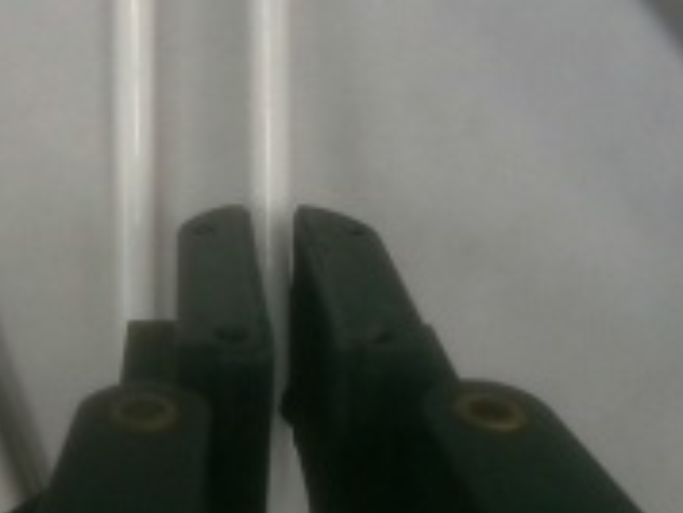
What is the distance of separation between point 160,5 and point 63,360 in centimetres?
5.8

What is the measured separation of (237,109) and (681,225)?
71 mm

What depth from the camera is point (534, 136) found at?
0.14 metres

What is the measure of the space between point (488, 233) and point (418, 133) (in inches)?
0.74

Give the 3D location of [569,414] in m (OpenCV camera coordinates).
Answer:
(0.034, 0.024, 0.138)

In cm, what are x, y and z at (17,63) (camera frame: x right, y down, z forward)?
(-5.1, -3.0, 12.4)

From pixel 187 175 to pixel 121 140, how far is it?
1.2 centimetres

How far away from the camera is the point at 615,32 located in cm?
13.7

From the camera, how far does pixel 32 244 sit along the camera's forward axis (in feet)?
0.41

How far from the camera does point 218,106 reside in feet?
0.42

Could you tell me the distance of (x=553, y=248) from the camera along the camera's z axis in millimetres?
137

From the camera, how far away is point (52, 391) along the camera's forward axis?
0.13 m

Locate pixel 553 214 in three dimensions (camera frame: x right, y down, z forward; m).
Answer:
(0.032, -0.007, 0.137)

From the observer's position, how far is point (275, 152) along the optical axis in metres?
0.13

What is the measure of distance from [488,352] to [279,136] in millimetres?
46

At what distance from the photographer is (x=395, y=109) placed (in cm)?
13.3

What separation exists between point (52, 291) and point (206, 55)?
44 millimetres

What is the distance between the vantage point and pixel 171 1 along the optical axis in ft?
0.42
